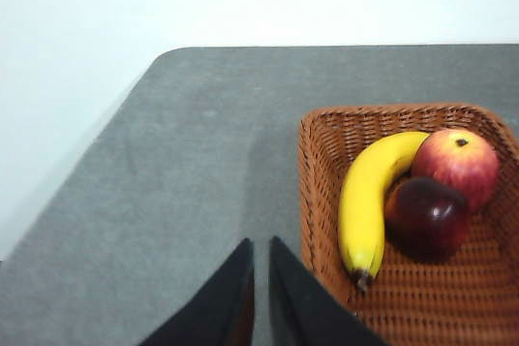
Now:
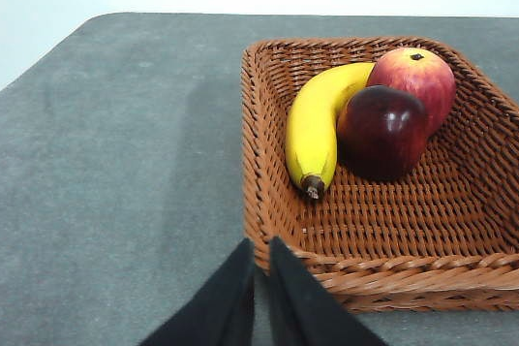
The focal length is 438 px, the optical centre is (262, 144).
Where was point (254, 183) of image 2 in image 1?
hidden
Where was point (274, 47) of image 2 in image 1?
[328, 115]
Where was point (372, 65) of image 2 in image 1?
[420, 137]
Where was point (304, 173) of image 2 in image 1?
[354, 267]
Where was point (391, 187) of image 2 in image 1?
[435, 268]
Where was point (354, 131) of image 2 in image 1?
[401, 221]
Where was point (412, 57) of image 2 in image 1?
[456, 143]
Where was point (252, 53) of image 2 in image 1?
[307, 126]
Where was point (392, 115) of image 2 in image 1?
[436, 211]
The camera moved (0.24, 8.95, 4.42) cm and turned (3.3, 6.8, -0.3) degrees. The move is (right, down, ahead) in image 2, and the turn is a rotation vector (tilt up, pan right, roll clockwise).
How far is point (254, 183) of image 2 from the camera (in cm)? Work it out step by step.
Match in image 1: hidden, so can't triangulate
Estimated depth ~ 23.9 cm
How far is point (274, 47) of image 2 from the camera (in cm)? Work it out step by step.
Match in image 1: (328, 115)
Lens distortion: small
Corrected for the turn = (328, 115) rotated by (-3.3, -6.8, 0.3) degrees = (276, 141)
Parallax in y = 141 - 47 = 94 px
Pixels from centre = 141 - 144 = -3 px
Depth = (focal length * move down - pixels from centre * move ahead) / parallax = (438 * 8.95 - (-3) * 4.42) / 94 = (3920.1 - (-13.26)) / 94 = 3933.36 / 94 = 41.8 cm
